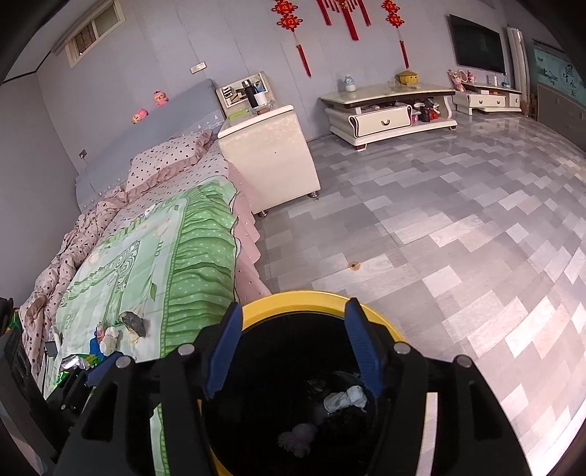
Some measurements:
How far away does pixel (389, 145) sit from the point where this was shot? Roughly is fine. Looks like 1.7 m.
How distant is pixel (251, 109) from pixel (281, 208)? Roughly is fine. Looks like 0.9 m.
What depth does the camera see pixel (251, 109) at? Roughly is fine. Pixel (251, 109) sits about 1.5 m away.
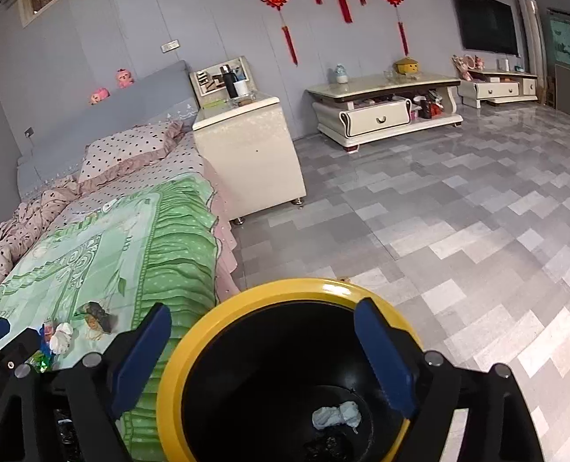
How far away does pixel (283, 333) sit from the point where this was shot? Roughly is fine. Looks like 0.3 m.
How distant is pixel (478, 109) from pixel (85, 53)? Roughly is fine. Looks like 4.1 m.
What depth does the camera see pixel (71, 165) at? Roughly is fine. Pixel (71, 165) sits about 1.7 m away.
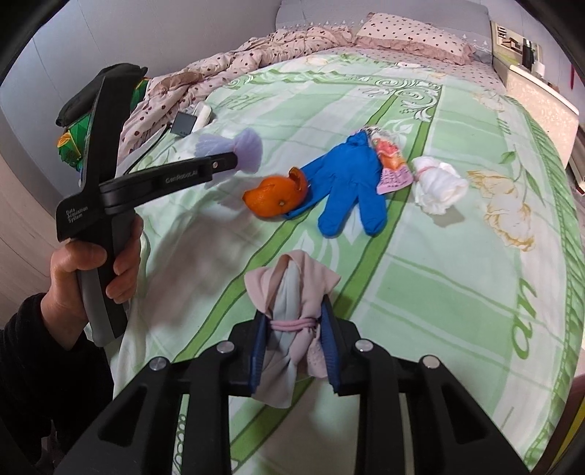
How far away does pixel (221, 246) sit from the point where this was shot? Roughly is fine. Looks like 0.2 m.
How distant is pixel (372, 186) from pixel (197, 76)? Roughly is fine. Looks like 1.1 m.
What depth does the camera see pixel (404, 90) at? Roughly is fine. Pixel (404, 90) sits about 0.3 m away.
